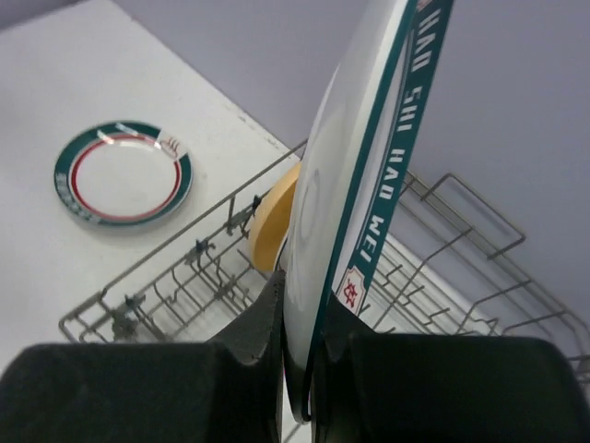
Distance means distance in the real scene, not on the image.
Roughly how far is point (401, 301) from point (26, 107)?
70.5cm

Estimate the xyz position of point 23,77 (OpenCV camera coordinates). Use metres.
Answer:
(-0.479, -0.253, 0.623)

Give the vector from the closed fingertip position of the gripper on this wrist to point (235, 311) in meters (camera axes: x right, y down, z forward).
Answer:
(-0.092, 0.105, 0.383)

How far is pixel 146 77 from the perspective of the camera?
683mm

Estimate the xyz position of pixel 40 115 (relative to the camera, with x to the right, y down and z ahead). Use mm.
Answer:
(-434, -181, 600)

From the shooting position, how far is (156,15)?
69.2cm

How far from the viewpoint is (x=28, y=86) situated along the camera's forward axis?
0.618 meters

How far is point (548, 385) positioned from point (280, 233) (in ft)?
1.332

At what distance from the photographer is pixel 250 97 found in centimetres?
66.5

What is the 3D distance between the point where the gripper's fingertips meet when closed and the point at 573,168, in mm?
381

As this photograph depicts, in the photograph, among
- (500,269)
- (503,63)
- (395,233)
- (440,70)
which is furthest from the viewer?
(395,233)

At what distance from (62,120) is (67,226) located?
0.199 meters

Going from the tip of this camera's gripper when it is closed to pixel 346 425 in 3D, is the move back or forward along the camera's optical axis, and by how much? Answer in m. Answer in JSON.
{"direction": "back", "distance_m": 0.106}

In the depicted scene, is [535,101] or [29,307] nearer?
[535,101]

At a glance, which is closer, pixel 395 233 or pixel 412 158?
pixel 412 158

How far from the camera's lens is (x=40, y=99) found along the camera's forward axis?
2.011 feet

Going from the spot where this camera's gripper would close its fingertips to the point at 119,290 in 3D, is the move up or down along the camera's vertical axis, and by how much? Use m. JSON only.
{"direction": "down", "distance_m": 0.071}

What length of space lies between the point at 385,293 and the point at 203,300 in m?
0.292

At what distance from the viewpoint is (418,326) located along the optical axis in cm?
58.9

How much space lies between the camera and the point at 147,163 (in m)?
0.595

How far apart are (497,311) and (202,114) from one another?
0.619m

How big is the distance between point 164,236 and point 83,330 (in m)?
0.170

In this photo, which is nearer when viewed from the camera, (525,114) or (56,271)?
(525,114)

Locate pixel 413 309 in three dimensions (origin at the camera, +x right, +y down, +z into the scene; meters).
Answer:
(0.189, 0.141, 0.599)

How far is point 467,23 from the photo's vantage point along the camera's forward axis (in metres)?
0.360

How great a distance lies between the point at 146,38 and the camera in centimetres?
72.5

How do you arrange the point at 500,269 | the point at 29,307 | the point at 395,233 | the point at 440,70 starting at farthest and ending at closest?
the point at 395,233, the point at 500,269, the point at 29,307, the point at 440,70
